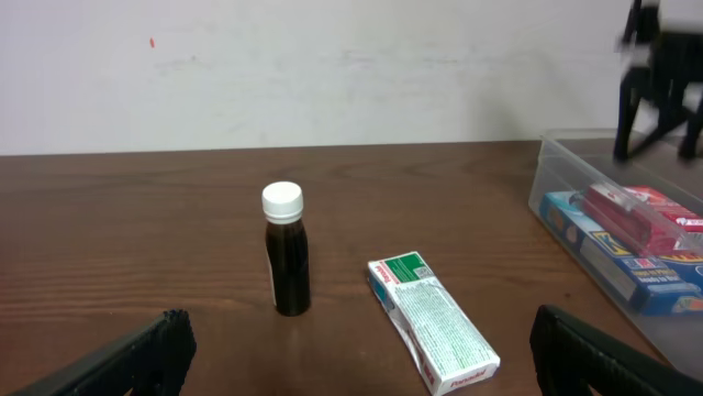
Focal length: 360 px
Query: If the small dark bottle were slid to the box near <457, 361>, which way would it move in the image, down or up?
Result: Down.
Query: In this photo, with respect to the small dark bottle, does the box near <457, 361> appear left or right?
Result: Right.
